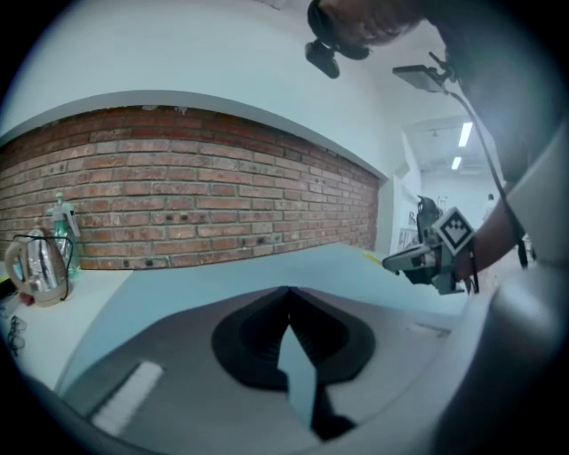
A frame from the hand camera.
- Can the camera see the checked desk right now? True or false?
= false
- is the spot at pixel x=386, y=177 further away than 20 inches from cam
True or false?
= true
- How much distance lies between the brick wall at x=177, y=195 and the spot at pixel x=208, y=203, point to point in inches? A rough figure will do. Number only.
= 5
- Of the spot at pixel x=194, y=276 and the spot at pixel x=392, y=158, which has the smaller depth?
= spot at pixel x=194, y=276
